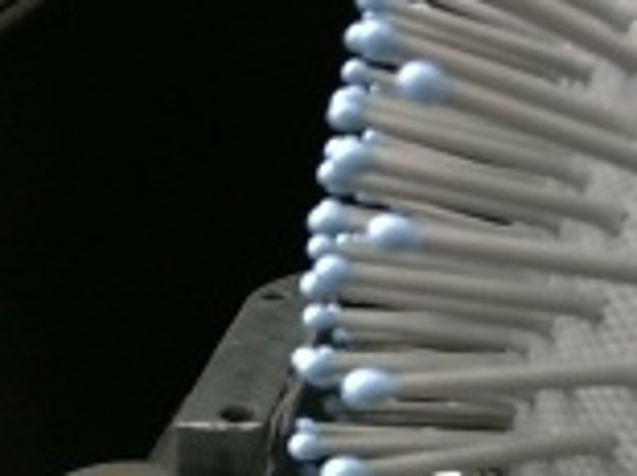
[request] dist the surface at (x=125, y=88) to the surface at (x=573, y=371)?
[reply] around 118.5 cm
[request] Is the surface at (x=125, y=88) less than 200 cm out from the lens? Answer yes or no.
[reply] yes
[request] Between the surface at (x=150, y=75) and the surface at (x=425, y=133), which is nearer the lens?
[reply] the surface at (x=425, y=133)
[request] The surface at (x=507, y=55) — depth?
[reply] around 8.0 cm
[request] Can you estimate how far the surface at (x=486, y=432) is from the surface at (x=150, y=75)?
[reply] around 118.8 cm
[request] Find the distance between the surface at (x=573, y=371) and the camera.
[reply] around 6.8 cm
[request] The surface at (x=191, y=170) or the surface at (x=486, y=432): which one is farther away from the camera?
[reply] the surface at (x=191, y=170)
